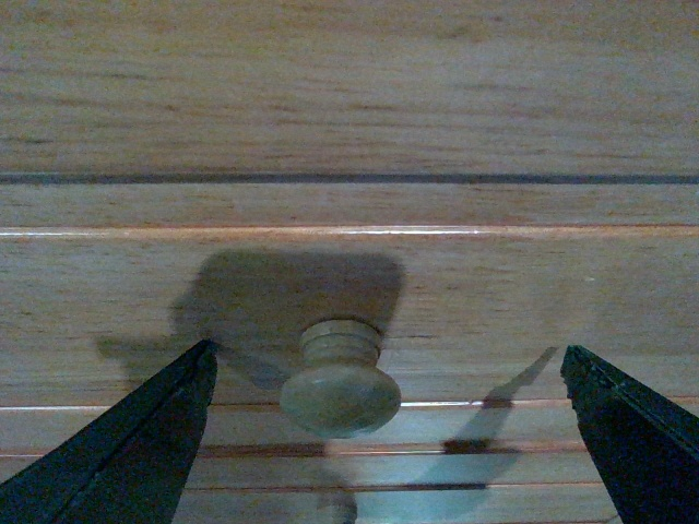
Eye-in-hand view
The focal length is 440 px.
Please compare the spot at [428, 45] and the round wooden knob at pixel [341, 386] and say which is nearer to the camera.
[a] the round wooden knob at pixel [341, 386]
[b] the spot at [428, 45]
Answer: b
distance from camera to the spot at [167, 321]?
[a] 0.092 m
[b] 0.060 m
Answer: a
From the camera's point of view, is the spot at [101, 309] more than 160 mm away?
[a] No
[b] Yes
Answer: a
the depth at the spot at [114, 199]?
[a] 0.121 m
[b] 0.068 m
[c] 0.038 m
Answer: b
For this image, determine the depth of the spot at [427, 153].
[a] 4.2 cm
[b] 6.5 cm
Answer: b
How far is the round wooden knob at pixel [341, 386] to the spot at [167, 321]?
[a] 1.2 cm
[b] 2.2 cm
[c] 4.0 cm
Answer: c
